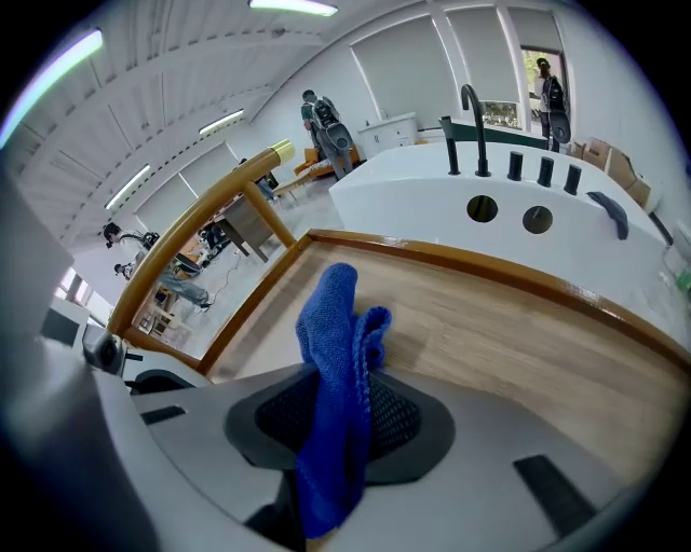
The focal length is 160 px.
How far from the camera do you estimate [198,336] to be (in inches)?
60.83

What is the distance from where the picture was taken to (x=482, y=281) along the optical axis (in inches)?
4.04

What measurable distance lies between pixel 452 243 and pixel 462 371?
699mm

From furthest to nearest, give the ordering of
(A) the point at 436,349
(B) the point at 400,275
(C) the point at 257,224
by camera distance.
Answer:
1. (C) the point at 257,224
2. (B) the point at 400,275
3. (A) the point at 436,349

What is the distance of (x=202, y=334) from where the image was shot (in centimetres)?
152.7

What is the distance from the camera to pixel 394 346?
0.11 meters

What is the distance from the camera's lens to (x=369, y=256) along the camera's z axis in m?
0.17

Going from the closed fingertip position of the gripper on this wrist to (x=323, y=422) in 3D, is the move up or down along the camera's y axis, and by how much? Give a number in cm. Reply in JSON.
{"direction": "down", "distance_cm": 3.2}

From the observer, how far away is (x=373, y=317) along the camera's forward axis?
10.4 cm

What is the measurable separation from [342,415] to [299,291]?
135mm

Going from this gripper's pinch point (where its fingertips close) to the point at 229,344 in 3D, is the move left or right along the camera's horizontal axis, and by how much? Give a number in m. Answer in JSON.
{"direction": "left", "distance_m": 0.148}

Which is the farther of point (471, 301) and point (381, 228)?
point (381, 228)

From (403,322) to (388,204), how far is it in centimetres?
68.1

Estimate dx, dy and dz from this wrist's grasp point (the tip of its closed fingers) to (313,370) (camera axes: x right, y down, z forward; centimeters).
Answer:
(-1.0, -0.3, -1.7)

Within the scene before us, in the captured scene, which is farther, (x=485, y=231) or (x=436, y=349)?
(x=485, y=231)

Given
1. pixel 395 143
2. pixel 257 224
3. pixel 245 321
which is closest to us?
pixel 245 321

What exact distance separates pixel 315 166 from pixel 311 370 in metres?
4.13

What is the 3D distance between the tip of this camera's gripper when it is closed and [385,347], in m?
0.04

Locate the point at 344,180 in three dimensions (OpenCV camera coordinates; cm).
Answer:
(1.3, -56.4, 78.8)

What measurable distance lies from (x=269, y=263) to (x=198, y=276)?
9.244ft

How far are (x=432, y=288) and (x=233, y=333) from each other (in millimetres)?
241

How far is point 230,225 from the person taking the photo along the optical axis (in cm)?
172.5

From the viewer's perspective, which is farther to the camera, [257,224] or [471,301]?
[257,224]

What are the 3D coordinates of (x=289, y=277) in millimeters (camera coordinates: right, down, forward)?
(-70, -11, 211)

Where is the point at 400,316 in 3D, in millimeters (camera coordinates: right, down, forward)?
(44, 24, 119)

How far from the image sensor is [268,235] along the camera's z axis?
5.805 feet

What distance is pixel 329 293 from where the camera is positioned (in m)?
0.11
